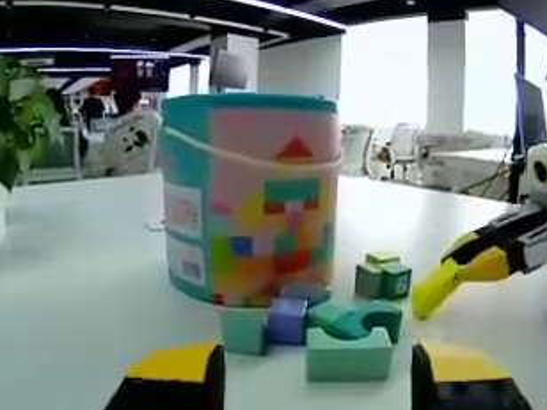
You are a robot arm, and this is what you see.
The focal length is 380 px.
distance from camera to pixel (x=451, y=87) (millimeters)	4343
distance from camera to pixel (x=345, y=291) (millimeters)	395
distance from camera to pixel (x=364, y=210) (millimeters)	755
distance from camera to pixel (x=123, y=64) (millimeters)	3196
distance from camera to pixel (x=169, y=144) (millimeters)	355
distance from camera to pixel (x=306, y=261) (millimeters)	366
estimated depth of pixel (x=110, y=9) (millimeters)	4681
